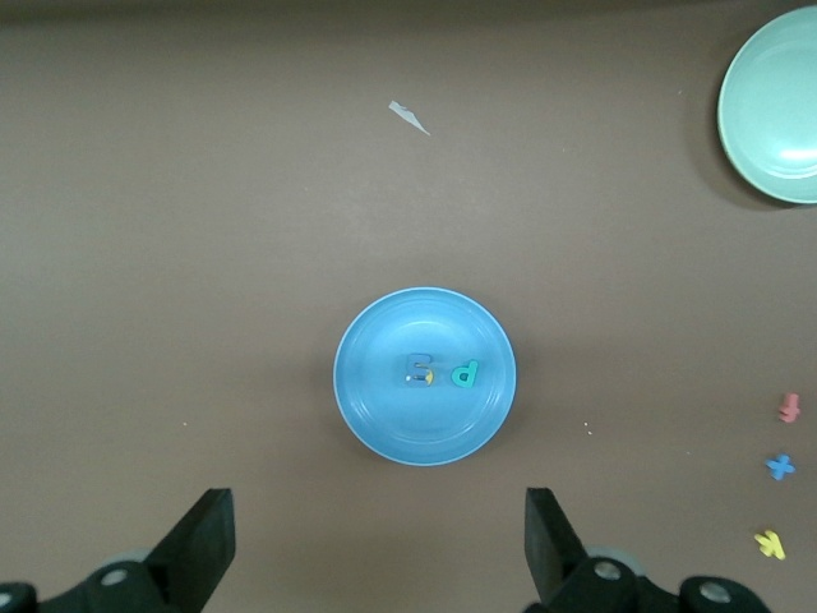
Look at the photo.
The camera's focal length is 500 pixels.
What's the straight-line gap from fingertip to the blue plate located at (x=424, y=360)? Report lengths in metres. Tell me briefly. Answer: Measured at the fingertips, my distance to the blue plate located at (x=424, y=360) is 0.387 metres.
